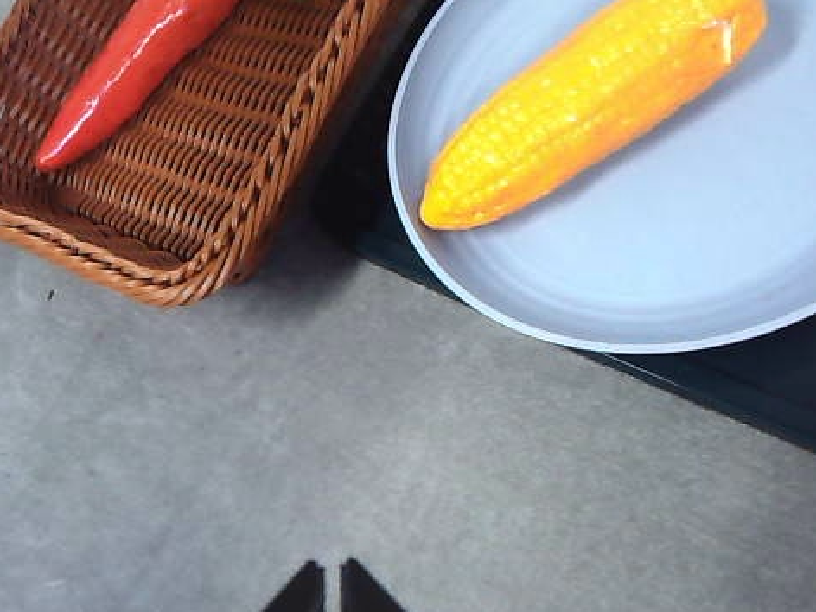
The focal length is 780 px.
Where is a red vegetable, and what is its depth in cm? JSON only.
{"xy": [170, 18], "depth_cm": 36.5}
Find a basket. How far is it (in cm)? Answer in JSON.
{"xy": [166, 215], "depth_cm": 37.0}
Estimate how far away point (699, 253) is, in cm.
28.1
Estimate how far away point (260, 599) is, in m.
0.31
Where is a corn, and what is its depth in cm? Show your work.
Pixel: (666, 38)
Endpoints: (554, 51), (626, 143)
Size in pixels = √((626 − 554)² + (143 − 51)²) = 117 px
True size ≈ 4.2 cm
Distance from the camera = focal length × true size ÷ size in pixels = 780 × 4.2 ÷ 117 = 28.0 cm
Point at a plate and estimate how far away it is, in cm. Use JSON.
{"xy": [716, 232], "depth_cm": 28.1}
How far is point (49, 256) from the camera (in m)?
0.33
